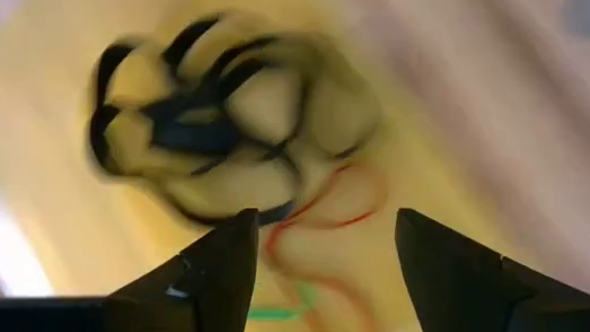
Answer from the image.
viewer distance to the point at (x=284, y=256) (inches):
7.9
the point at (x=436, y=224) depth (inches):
3.6
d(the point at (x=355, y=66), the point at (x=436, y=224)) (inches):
4.8
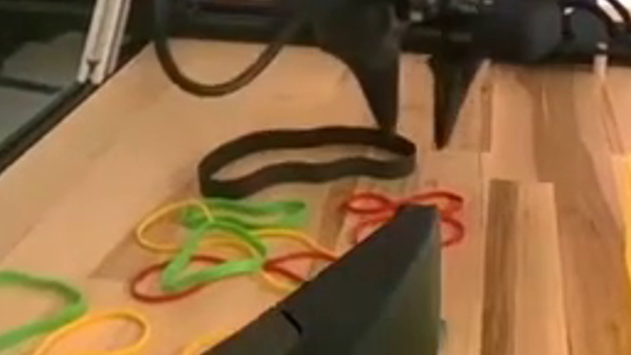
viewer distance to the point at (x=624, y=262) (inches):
17.6
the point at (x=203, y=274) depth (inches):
18.2
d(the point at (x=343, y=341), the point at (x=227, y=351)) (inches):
0.4
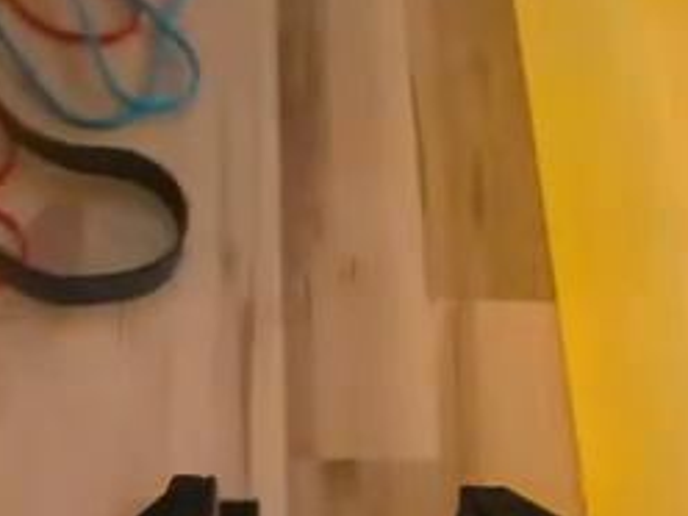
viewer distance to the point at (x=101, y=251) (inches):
9.8
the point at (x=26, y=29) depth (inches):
10.8
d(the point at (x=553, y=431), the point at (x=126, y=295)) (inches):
5.0
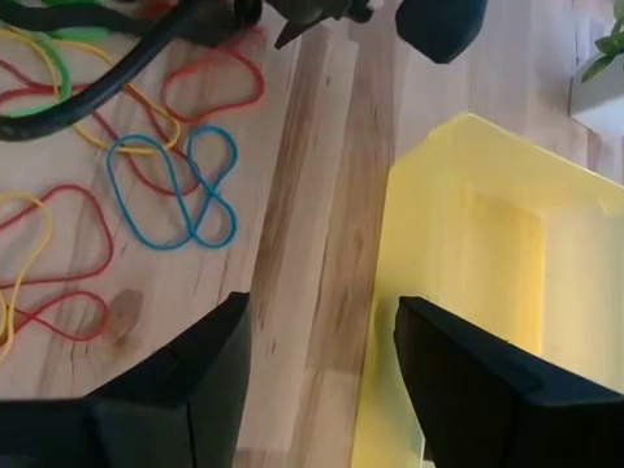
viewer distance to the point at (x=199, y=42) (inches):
9.9
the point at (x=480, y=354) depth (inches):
2.8
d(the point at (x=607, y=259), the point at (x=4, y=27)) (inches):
16.6
